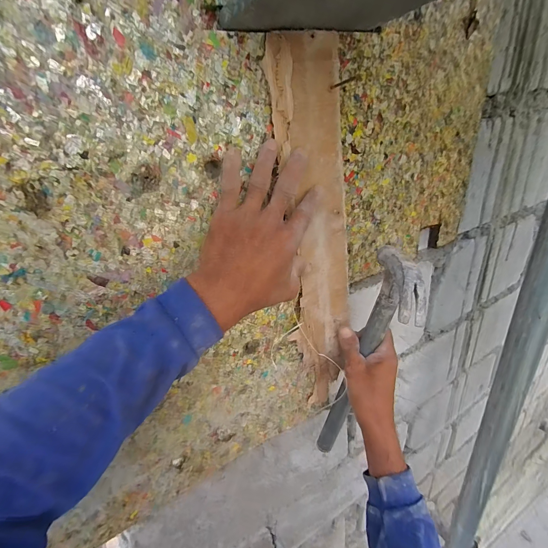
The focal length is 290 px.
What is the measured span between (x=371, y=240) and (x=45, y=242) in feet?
1.228

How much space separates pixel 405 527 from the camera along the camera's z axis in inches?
11.38

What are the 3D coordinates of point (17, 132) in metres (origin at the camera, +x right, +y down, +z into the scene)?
(-0.177, -0.097, 0.198)

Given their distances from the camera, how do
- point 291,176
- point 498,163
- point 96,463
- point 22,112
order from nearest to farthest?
point 22,112 → point 96,463 → point 291,176 → point 498,163

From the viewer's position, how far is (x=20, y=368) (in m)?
0.239

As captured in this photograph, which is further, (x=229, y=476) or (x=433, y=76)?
(x=229, y=476)

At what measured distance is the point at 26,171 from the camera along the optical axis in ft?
0.671

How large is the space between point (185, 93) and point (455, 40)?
0.363 metres

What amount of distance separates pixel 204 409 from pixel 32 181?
0.942 feet

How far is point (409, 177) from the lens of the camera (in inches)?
16.22

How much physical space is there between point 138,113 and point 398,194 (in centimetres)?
34.1

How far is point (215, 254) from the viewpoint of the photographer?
0.839 ft

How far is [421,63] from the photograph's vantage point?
352 millimetres

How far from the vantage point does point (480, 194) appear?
0.554m

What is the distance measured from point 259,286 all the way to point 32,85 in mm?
214

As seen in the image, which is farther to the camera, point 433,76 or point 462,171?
point 462,171

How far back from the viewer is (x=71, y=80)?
0.204 m

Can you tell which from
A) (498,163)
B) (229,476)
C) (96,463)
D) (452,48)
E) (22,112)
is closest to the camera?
(22,112)

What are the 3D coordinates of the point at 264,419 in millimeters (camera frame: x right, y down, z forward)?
(-14, 203, 403)

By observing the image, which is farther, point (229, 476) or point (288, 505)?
point (288, 505)

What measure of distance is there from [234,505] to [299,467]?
5.62 inches

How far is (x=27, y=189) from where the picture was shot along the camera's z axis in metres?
0.204

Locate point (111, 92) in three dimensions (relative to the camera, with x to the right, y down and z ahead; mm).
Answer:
(-123, -138, 218)
